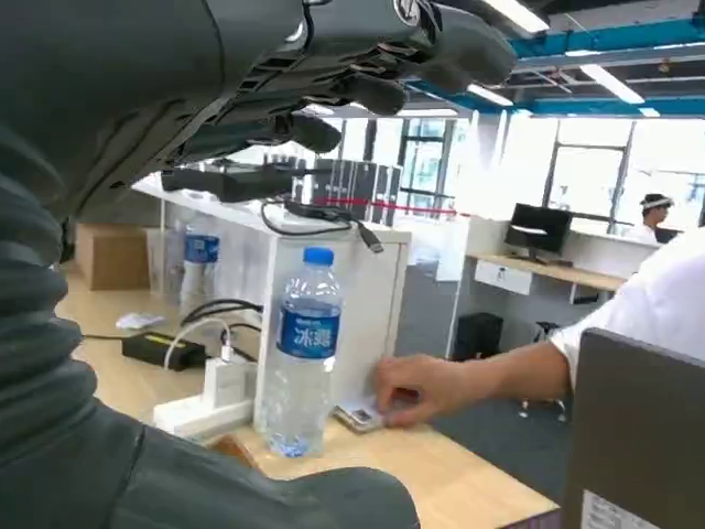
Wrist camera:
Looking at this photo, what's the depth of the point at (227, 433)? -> Along the camera's viewing axis, the point at (227, 433) is 54 cm out.
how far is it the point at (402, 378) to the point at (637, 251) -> distance from the point at (402, 378) to the point at (637, 251) is roughly 243 cm
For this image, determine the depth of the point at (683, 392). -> Along the camera's viewing axis, the point at (683, 392) is 20 cm out.
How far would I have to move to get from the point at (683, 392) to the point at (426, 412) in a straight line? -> In the real scene, the point at (683, 392) and the point at (426, 412) are separated by 45 cm, point to point.
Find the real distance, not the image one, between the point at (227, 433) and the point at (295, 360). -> The straight-line distance between the point at (227, 433) and the point at (295, 360) is 13 cm.
